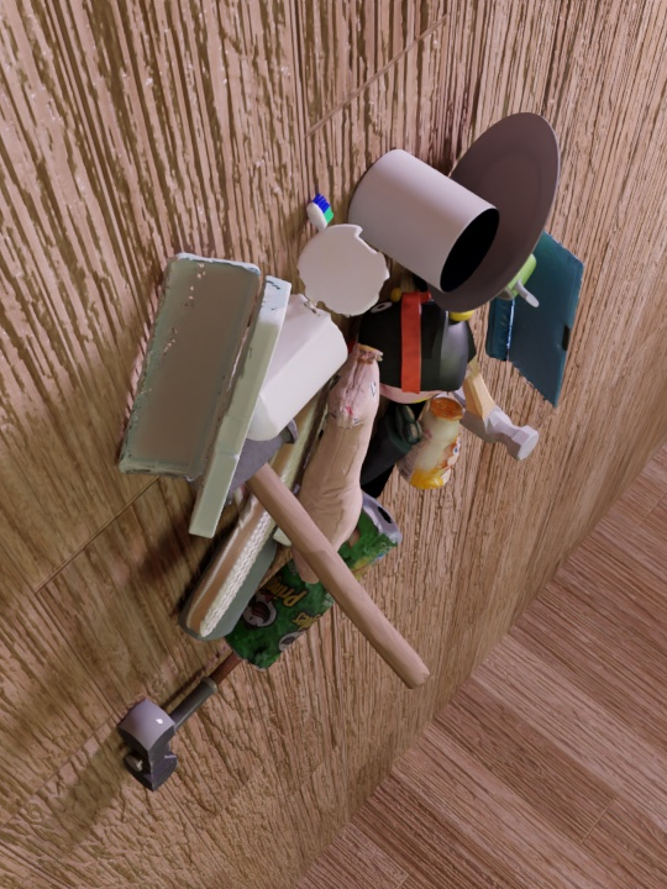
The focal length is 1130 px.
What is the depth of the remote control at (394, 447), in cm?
129.3
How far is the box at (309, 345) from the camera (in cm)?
87.9
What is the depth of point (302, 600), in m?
1.200
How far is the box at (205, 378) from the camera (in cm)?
80.8
